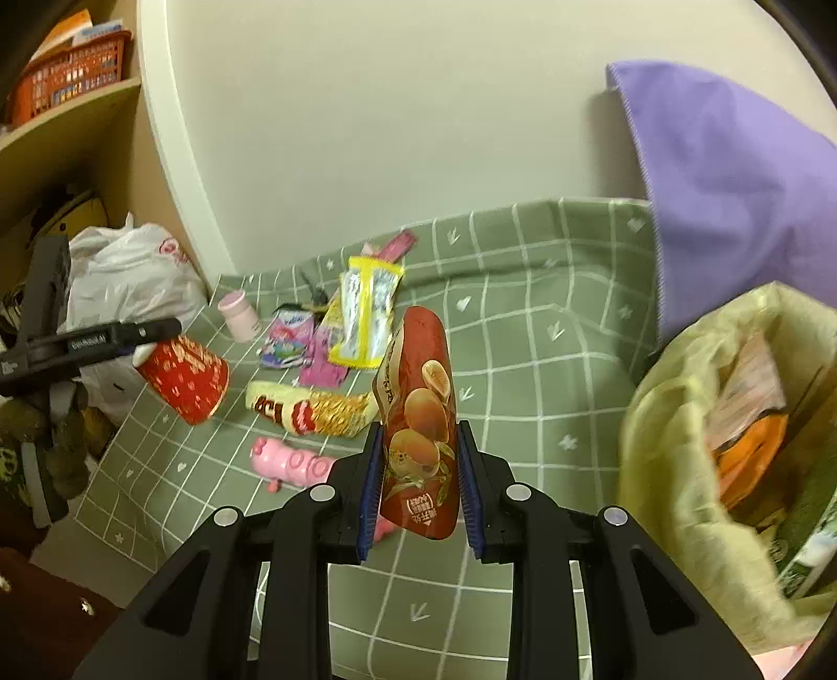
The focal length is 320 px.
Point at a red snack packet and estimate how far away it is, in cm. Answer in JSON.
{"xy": [411, 386], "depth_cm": 10.6}
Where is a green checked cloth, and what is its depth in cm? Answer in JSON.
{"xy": [542, 293], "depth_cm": 28.8}
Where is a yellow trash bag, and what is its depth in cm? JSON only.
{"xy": [669, 487], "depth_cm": 10.3}
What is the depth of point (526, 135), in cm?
26.5
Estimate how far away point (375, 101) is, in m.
0.277
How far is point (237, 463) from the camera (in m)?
0.272
